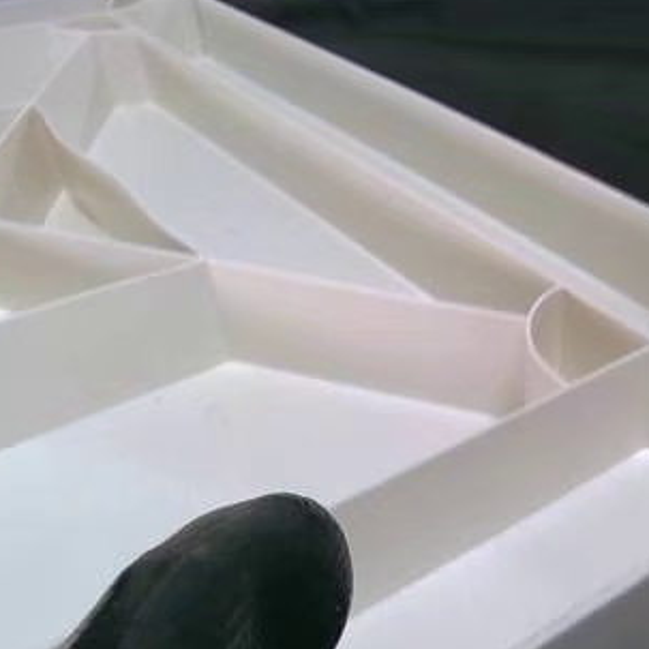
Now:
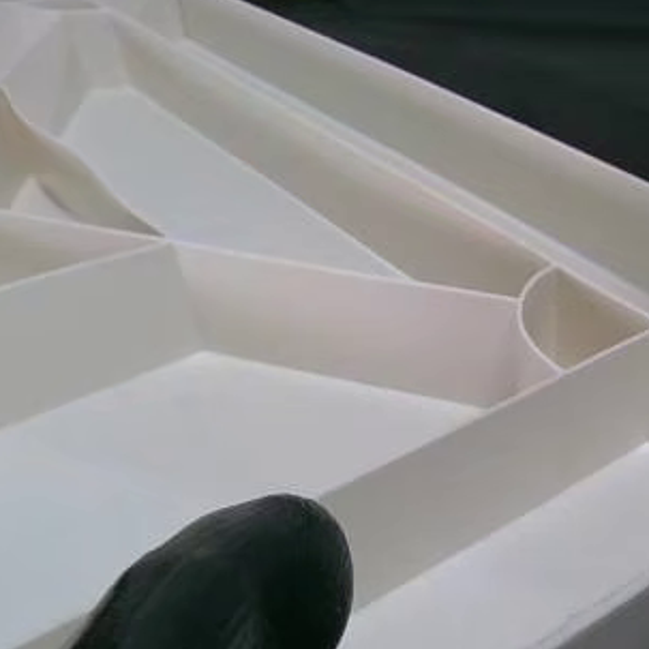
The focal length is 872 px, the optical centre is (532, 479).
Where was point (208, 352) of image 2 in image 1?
[235, 362]
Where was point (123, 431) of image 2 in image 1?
[158, 436]
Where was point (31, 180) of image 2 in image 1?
[64, 195]
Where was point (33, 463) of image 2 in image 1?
[76, 465]
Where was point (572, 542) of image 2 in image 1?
[574, 541]
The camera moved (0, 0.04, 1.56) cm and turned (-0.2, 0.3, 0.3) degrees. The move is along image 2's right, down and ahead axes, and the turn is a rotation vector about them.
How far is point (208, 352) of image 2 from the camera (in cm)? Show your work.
Match in image 1: (235, 362)
Lens distortion: small
With the camera's turn undone = (235, 362) rotated by (0.2, -0.3, -0.3) degrees = (229, 360)
Parallax in x = 229 - 208 = 21 px
Pixels from centre = 229 - 532 = -303 px
Depth = (focal length × move right - pixels from centre × move ahead) / parallax = (872 × 0 - (-303) × 1.56) / 21 = (0 - (-472.68)) / 21 = 472.68 / 21 = 22.5 cm
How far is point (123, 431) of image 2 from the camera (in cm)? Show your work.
Match in image 1: (158, 436)
Lens distortion: small
With the camera's turn undone = (158, 436) rotated by (0.2, -0.3, -0.3) degrees = (152, 435)
Parallax in x = 152 - 123 = 29 px
Pixels from centre = 152 - 532 = -380 px
Depth = (focal length × move right - pixels from centre × move ahead) / parallax = (872 × 0 - (-380) × 1.56) / 29 = (0 - (-592.8)) / 29 = 592.8 / 29 = 20.4 cm
